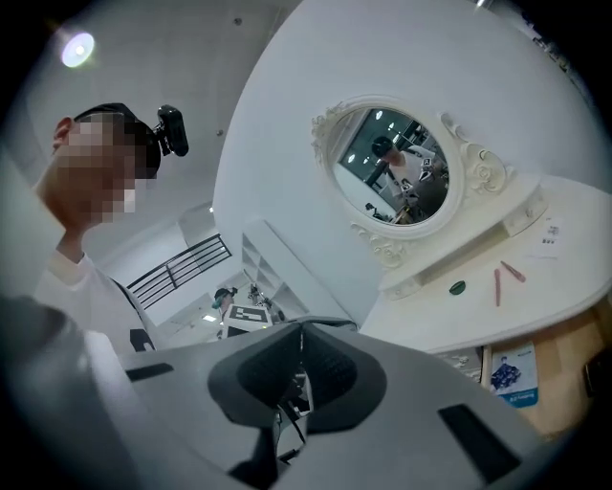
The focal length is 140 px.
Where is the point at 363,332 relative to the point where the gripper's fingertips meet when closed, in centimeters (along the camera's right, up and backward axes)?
(29.2, -31.6, -48.7)

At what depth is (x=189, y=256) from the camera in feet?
10.456

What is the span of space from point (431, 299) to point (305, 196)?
2.853ft

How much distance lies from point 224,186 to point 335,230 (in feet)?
5.912

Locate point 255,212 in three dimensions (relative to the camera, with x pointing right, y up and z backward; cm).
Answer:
(-51.2, 44.1, -150.6)

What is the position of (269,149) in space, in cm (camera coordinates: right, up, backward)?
(-24.6, 76.3, -91.6)

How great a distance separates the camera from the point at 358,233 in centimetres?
71.3

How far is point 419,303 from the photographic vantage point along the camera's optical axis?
43.9cm

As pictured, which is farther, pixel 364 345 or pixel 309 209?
pixel 309 209

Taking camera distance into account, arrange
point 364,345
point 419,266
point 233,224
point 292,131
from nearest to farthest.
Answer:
point 364,345 < point 419,266 < point 292,131 < point 233,224

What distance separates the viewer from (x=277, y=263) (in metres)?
1.258

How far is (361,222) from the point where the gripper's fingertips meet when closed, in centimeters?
66.8

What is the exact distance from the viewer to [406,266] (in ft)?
1.880

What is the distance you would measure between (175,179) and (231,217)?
2.999 meters

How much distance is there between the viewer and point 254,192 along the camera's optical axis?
1330 mm

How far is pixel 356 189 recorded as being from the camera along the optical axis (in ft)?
2.122

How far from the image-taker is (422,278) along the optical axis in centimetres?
51.8

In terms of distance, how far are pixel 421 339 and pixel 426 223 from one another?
0.429 meters

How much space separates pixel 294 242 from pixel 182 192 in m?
4.431

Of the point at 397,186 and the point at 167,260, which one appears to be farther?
the point at 167,260

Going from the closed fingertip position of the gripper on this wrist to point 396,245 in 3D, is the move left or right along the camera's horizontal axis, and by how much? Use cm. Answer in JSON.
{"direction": "right", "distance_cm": 44.2}

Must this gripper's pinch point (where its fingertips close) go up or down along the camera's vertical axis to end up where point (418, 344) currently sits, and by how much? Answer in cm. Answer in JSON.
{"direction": "down", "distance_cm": 20.1}

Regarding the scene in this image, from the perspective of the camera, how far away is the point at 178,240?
3.367 meters

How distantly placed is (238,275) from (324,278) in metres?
2.595

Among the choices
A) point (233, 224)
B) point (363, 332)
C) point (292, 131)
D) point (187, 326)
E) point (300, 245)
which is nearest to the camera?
point (363, 332)

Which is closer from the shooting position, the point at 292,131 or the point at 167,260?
the point at 292,131

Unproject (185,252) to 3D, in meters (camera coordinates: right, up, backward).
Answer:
(-3.014, 0.030, -3.141)
